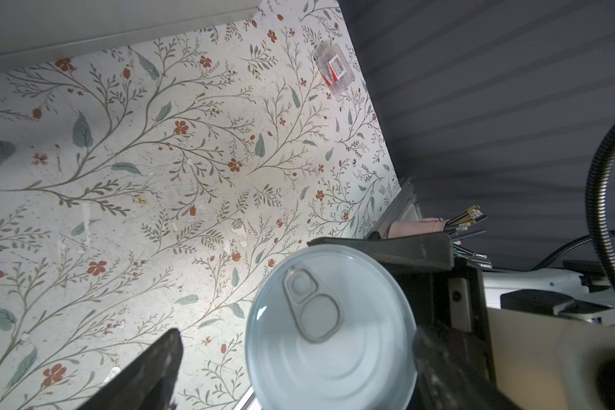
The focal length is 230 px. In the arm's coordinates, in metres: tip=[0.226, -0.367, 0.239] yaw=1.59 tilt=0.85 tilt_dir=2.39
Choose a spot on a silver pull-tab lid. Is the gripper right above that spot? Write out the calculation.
Silver pull-tab lid: pixel (327, 334)
Spot straight below the gripper: (287, 338)
Gap right in the picture ≈ 0.017 m
Gap up in the picture ≈ 0.000 m
Picture right, in the arm's axes = (cos(yaw), sin(yaw)) = (cos(1.59), sin(1.59)) = (-0.019, 1.000)
Picture up, in the arm's axes = (-sin(yaw), cos(yaw)) = (-1.000, -0.019)
Move = gap right × picture right + gap up × picture up = 0.017 × (-0.019, 1.000) + 0.000 × (-1.000, -0.019) = (0.000, 0.017) m
Target = tip + move = (0.226, -0.367) + (0.000, 0.017) = (0.226, -0.350) m
Distance to move = √(0.000² + 0.017²) = 0.017 m
Lined up (within 0.02 m)? 0.017 < 0.02, so yes
